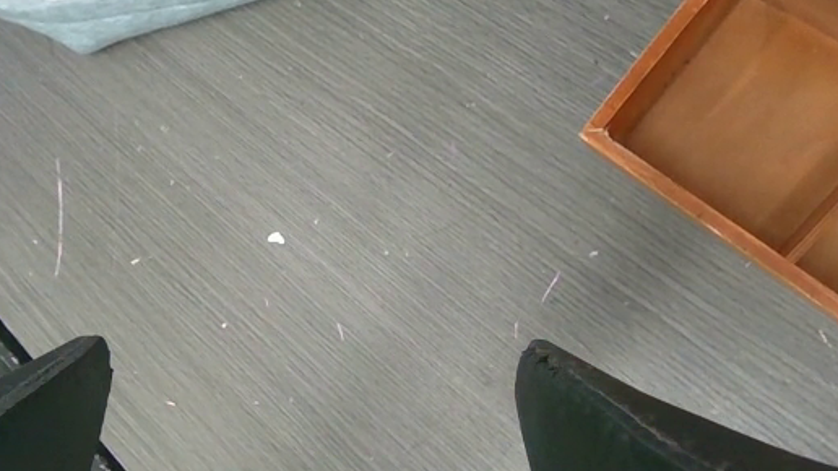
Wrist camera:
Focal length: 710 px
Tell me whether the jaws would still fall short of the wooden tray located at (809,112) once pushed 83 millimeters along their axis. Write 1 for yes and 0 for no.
1
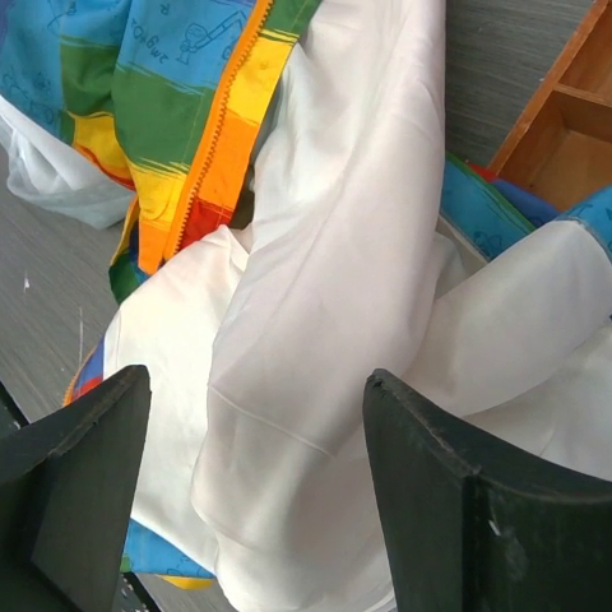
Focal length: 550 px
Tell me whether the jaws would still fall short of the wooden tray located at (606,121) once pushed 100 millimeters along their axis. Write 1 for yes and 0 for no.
1
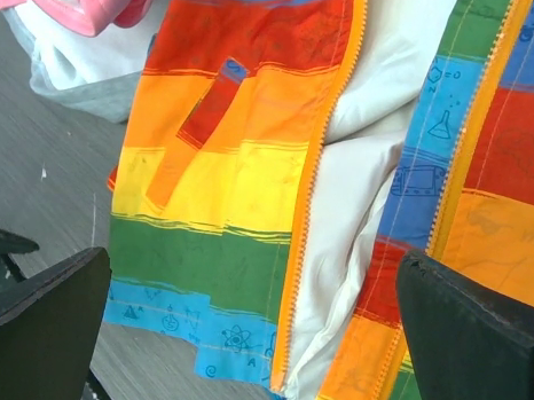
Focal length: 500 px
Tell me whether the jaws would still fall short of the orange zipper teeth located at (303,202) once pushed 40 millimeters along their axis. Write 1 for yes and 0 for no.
1
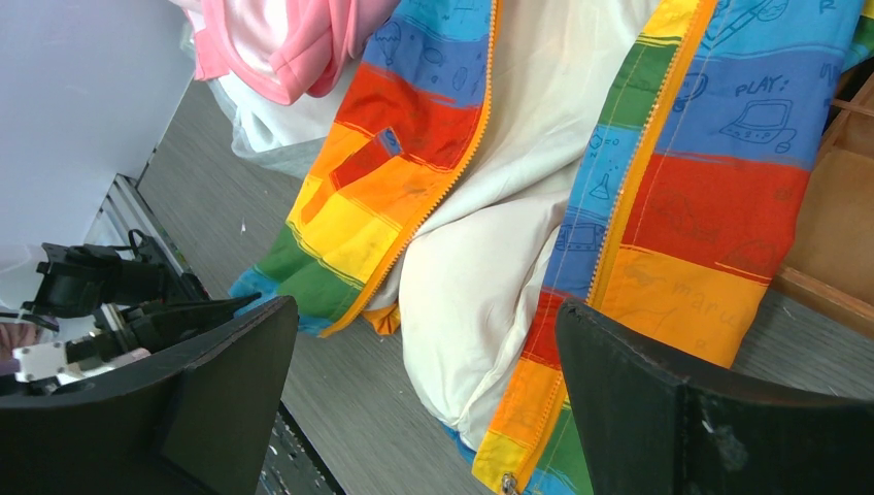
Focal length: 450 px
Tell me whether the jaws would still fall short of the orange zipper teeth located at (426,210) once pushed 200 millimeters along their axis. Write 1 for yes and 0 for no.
0
